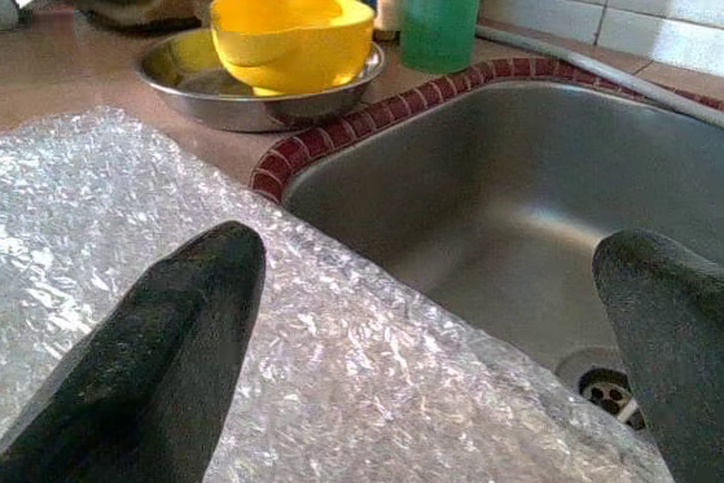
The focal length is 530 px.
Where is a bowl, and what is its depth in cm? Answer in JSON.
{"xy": [297, 42], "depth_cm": 30.1}
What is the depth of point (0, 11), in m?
0.46
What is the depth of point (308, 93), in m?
0.31
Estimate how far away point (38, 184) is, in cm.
22.7
